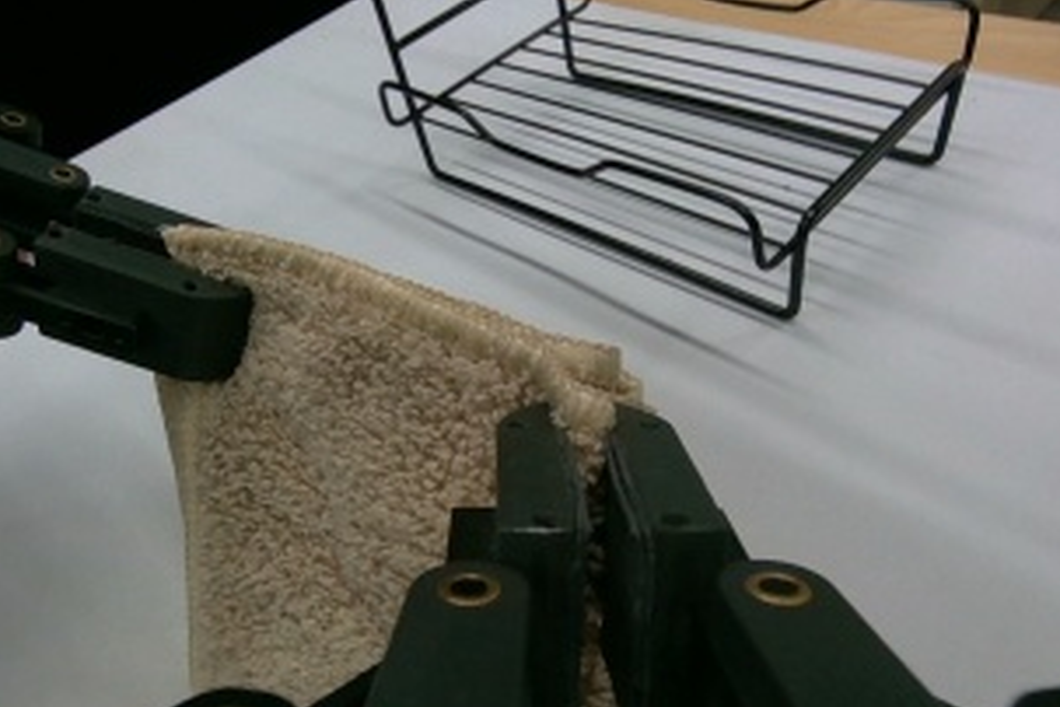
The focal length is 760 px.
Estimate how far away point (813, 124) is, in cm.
34.3
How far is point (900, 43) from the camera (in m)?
0.405
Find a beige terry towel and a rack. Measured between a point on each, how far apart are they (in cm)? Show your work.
Beige terry towel: at (330, 446), depth ~ 15.4 cm
Rack: at (676, 145), depth ~ 35.2 cm
Gap in the image plane ~ 17.4 cm
Depth gap = 35.2 - 15.4 = 19.8 cm
Straight-line distance = sqrt(gap in the image plane**2 + depth gap**2) = sqrt(17.4**2 + 19.8**2) = 26.4 cm
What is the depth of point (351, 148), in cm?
41.6
